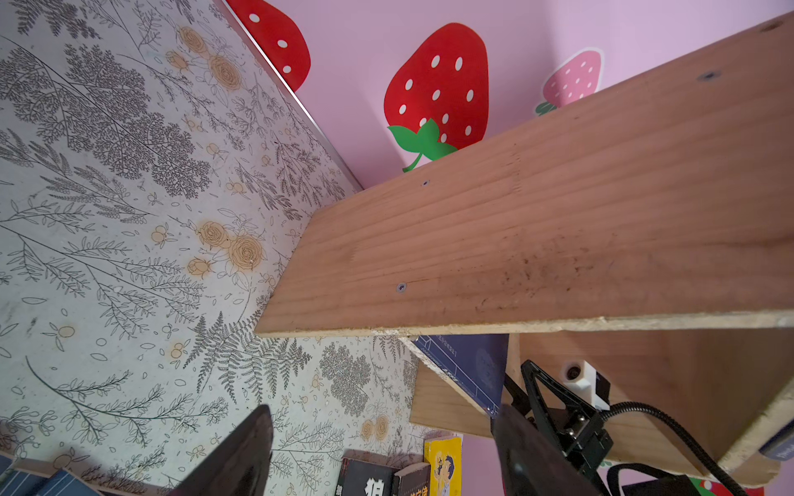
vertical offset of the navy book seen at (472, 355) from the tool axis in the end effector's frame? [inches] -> 5 inches down
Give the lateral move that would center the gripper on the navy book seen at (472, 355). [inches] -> 4 inches right
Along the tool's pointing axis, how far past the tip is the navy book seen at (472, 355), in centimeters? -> approximately 16 centimeters
